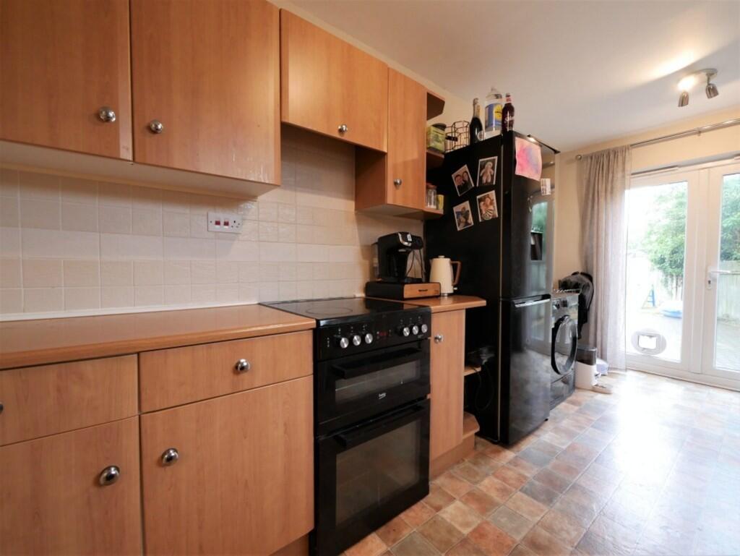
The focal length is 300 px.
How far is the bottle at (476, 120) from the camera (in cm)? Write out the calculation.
Edges: (474, 98), (476, 142)
Real size ≈ 29.1 cm
Size in the image = sqrt((476 - 474)^2 + (142 - 98)^2) = 44 px
Distance from the camera = focal length * real size / size in the image = 300 * 29.1 / 44 = 198.4 cm
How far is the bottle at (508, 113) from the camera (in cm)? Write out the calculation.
Edges: (508, 93), (507, 132)
Real size ≈ 23.4 cm
Size in the image = sqrt((508 - 507)^2 + (132 - 93)^2) = 39 px
Distance from the camera = focal length * real size / size in the image = 300 * 23.4 / 39 = 180.0 cm
